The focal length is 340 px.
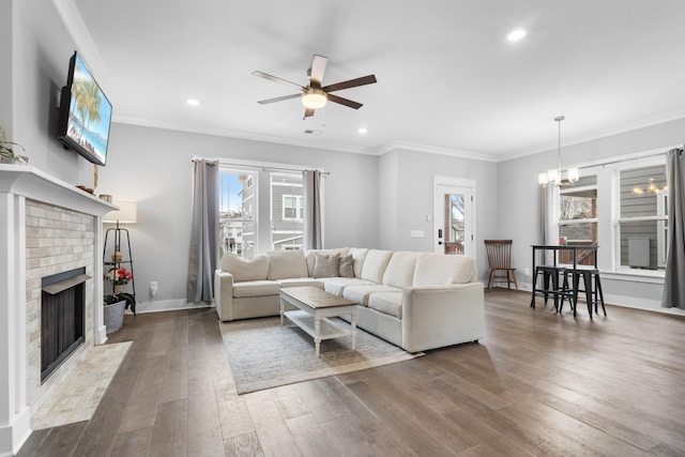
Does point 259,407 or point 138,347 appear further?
point 138,347

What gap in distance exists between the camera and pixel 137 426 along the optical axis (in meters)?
1.91

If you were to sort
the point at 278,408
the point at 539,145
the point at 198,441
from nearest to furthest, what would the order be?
1. the point at 198,441
2. the point at 278,408
3. the point at 539,145

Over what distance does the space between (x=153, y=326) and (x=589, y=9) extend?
515 cm

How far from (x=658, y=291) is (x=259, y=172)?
20.3 feet

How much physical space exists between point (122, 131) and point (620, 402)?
19.7 ft

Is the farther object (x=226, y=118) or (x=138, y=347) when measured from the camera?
(x=226, y=118)

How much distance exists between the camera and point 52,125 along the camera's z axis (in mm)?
2332

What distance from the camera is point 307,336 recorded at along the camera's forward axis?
355 centimetres

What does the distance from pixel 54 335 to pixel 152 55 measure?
2506 mm

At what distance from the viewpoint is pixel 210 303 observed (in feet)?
16.7

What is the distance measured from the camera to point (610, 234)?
5359 millimetres

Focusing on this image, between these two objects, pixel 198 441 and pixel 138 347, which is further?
pixel 138 347

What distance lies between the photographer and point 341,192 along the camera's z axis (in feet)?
20.5

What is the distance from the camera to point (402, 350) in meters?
3.11

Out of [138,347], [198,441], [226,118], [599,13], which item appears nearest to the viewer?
[198,441]

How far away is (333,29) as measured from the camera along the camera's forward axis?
2742mm

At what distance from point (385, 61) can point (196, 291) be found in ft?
13.0

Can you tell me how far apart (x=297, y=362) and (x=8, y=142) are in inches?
91.8

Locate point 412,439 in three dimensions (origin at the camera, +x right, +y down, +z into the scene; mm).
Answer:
(369, 1109, 1771)

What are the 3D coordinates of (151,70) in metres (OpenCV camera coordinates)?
(-1.94, -1.61, 3.41)

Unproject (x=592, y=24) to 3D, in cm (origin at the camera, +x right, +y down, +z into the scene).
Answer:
(198, -162, 267)

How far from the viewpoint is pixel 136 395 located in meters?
2.28
